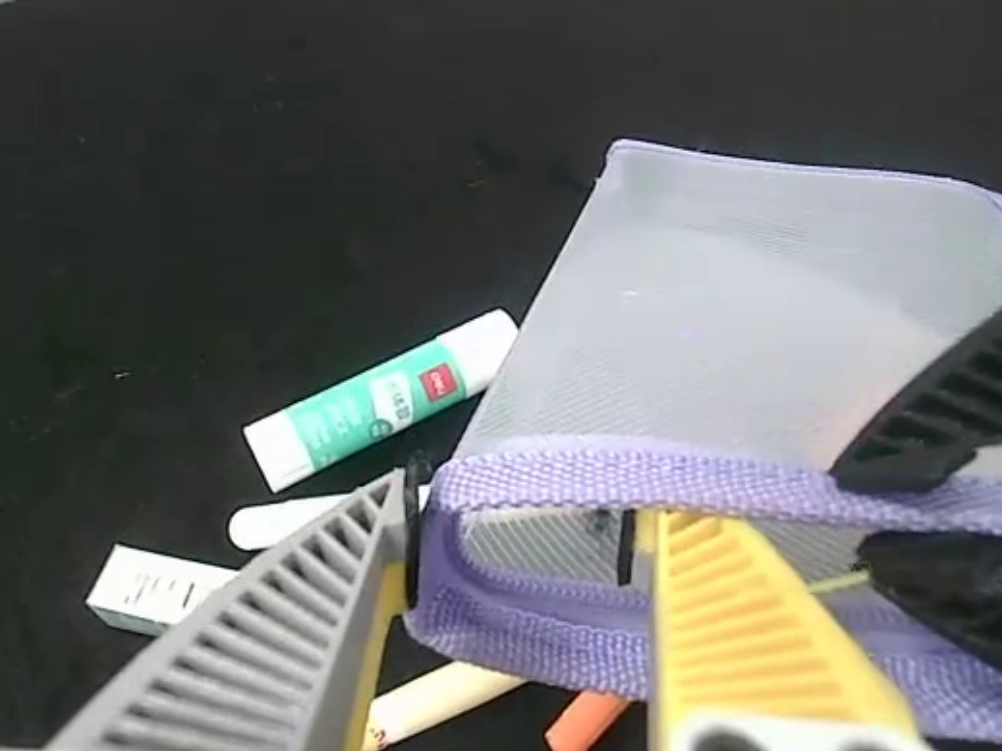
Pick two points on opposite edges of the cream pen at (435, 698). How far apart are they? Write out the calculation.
Physical span ≈ 1.2 cm
Opposite edges: (425, 676), (446, 721)
Apparent span = √((446 − 425)² + (721 − 676)²) = 50 px
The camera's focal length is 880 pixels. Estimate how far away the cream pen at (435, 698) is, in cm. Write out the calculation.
Distance = focal length × physical span / apparent span = 880 × 1.2 / 50 = 21.1 cm
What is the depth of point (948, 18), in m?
0.390
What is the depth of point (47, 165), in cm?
35.7
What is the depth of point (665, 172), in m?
0.317
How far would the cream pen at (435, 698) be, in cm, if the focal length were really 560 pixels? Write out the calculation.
Distance = focal length × physical span / apparent span = 560 × 1.2 / 50 = 13.4 cm
